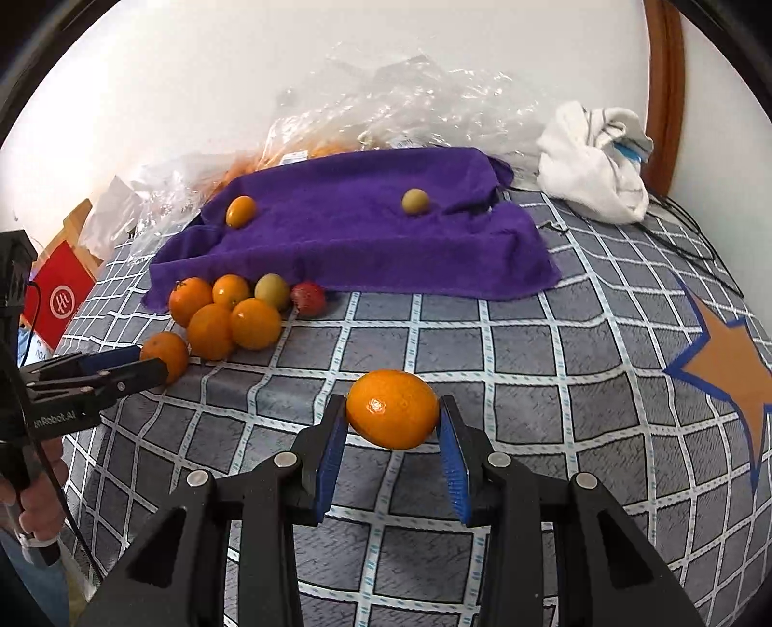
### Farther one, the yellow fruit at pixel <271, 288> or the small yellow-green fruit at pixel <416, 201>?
small yellow-green fruit

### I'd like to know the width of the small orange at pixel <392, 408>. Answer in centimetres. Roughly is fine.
4

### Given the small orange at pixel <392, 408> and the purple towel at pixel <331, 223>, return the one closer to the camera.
small orange

